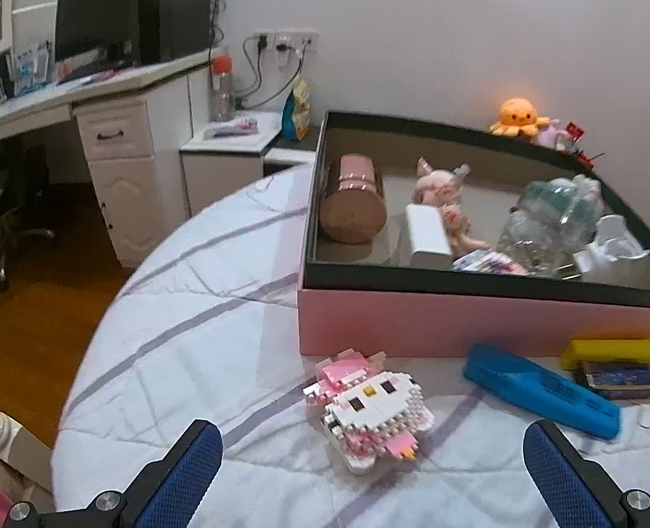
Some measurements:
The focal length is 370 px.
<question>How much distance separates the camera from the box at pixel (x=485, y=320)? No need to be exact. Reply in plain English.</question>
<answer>Relative to the camera, the box at pixel (x=485, y=320) sits at a depth of 0.16 meters.</answer>
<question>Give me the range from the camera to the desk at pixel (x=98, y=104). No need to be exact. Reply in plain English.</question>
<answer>From the viewpoint of this photo, the desk at pixel (x=98, y=104) is 0.87 meters away.</answer>
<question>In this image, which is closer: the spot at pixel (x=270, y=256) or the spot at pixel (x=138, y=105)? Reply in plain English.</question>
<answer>Depth-wise, of the spot at pixel (x=270, y=256) and the spot at pixel (x=138, y=105), the nearer is the spot at pixel (x=270, y=256).</answer>
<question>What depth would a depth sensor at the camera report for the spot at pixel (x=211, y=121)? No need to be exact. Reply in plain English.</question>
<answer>The camera is separated from the spot at pixel (x=211, y=121) by 1.27 meters.</answer>
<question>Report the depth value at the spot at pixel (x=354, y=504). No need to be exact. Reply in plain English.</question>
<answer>The estimated depth of the spot at pixel (x=354, y=504) from the camera is 0.12 meters.</answer>
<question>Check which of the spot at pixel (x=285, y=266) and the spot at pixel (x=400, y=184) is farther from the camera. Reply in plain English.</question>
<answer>Out of the spot at pixel (x=285, y=266) and the spot at pixel (x=400, y=184), the one further from the camera is the spot at pixel (x=400, y=184).</answer>
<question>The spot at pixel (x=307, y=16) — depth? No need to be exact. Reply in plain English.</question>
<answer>The estimated depth of the spot at pixel (x=307, y=16) from the camera is 1.11 meters.</answer>
